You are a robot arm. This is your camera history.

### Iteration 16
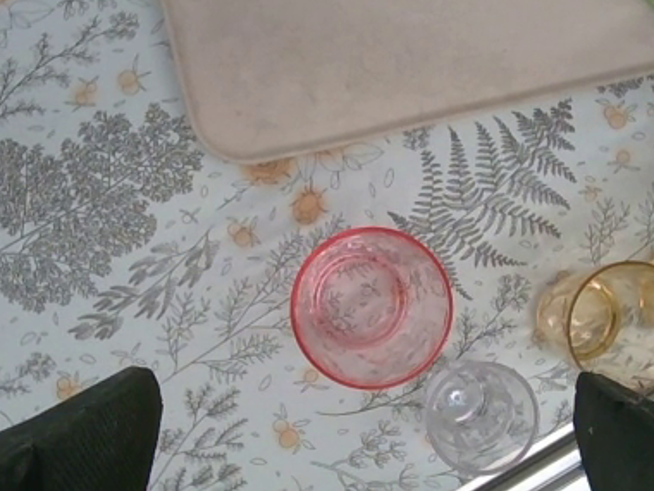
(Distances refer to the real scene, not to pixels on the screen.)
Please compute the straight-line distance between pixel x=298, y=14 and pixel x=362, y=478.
about 11.8 inches
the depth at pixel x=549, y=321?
about 15.7 inches

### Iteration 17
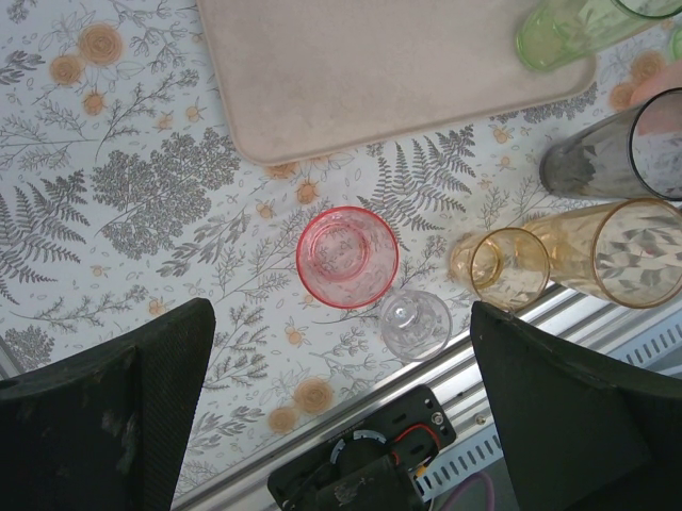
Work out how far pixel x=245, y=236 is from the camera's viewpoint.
about 16.5 inches
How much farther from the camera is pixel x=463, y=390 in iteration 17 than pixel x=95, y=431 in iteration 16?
13.3 inches
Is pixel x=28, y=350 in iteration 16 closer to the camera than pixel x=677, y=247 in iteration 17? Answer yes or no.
no
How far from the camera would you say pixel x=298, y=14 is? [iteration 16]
about 17.1 inches
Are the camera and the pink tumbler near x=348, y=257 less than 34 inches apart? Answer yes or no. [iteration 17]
yes
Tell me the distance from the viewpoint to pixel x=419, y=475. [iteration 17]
about 17.7 inches
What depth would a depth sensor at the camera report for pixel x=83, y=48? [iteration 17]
about 15.5 inches
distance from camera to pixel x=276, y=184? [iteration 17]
about 16.5 inches
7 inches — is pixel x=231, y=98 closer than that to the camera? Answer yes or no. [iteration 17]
no
